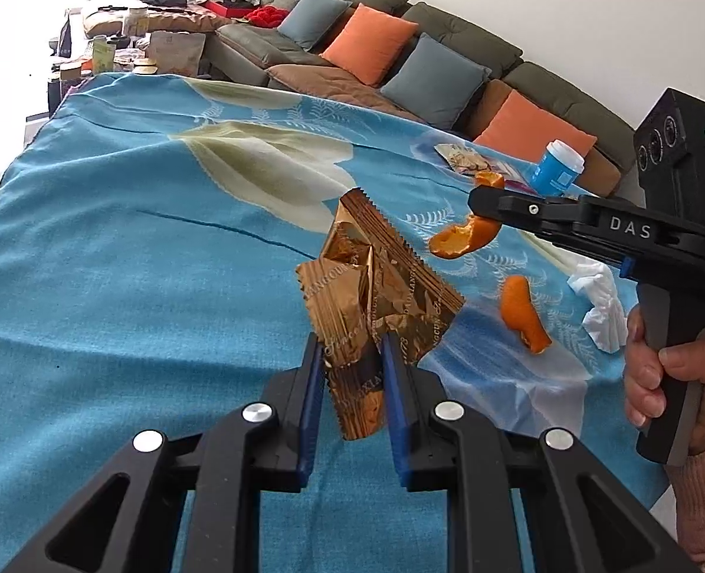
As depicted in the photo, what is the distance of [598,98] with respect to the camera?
4.148 ft

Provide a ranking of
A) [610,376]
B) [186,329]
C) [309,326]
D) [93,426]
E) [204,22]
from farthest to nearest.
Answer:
[204,22] > [610,376] > [309,326] > [186,329] > [93,426]

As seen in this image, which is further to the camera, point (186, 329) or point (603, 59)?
point (603, 59)

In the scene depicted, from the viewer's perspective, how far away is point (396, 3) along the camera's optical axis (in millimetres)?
1649

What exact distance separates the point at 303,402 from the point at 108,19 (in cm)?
235.7

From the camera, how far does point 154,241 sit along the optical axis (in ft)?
0.578

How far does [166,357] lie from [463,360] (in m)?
0.162

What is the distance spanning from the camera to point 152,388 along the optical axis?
13.0cm

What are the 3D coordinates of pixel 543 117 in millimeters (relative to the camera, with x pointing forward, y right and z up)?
(1216, 787, 672)

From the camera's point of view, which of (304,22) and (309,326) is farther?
(304,22)

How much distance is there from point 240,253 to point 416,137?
11.67 inches

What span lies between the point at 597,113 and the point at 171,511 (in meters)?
1.791

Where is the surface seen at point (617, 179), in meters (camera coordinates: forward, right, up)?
(1.152, 1.097, 0.407)

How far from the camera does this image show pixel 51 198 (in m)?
0.156

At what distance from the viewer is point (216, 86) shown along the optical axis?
31.3 cm

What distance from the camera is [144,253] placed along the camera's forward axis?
0.169m

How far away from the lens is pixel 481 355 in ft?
0.713

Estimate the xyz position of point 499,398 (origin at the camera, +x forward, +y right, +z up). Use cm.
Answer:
(19.2, 8.5, -6.6)

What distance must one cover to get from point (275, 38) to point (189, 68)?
120.4cm

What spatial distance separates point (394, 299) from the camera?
0.143m

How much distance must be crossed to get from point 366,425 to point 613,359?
10.68 inches

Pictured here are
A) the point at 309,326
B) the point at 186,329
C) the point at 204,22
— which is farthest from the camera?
the point at 204,22

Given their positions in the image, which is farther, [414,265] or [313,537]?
[414,265]
